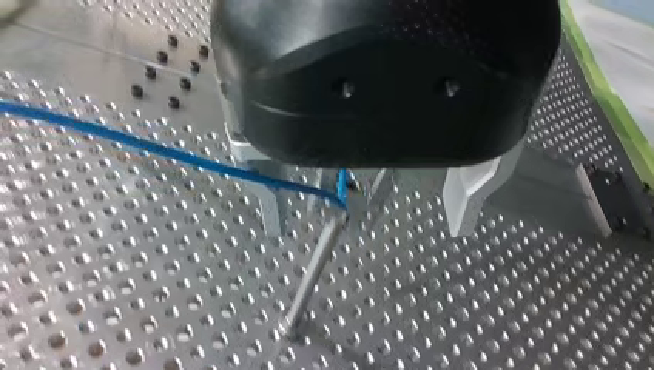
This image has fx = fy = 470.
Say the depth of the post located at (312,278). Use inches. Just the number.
9.8

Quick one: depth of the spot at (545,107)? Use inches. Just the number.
23.4

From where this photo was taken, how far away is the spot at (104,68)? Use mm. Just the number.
402

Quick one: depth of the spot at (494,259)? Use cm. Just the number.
38.1

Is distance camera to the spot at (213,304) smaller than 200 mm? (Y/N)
N

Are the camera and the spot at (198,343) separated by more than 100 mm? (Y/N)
Y

